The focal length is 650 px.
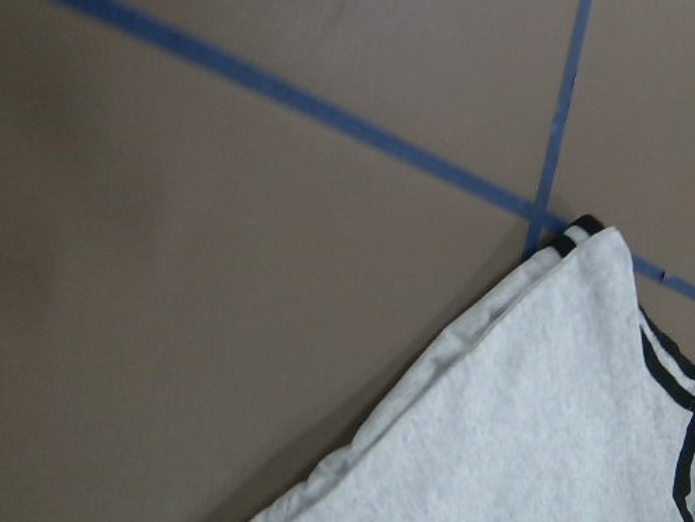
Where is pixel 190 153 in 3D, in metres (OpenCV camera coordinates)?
(-0.056, -0.039, 0.235)

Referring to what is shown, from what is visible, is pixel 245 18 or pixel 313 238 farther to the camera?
pixel 313 238

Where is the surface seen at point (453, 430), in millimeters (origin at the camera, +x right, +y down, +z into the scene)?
(49, 77, 298)

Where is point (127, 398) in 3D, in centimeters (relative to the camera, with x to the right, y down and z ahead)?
(-7.6, 4.7, 23.1)

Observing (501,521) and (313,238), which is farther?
(501,521)

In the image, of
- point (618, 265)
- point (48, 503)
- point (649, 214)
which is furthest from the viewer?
point (649, 214)

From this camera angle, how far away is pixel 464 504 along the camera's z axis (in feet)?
0.998

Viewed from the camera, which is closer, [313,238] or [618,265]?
[313,238]

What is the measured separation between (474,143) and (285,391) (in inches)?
5.69

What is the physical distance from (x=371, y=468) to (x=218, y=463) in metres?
0.064

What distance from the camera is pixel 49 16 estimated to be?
0.210m

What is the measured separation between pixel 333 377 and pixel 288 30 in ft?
0.462

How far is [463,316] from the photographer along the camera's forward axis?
1.005ft

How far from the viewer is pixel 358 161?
27.3cm

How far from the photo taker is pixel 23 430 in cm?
21.5

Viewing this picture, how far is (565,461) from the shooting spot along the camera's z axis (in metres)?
0.346

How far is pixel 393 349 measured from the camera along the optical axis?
0.289 m

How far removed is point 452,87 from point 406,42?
0.104ft

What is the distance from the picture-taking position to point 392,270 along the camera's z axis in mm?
286

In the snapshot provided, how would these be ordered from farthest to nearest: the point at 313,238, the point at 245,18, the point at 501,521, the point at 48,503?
1. the point at 501,521
2. the point at 313,238
3. the point at 245,18
4. the point at 48,503

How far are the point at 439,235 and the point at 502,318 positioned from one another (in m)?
0.053

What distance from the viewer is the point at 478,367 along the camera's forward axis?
305mm

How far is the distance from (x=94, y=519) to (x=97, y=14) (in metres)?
0.169
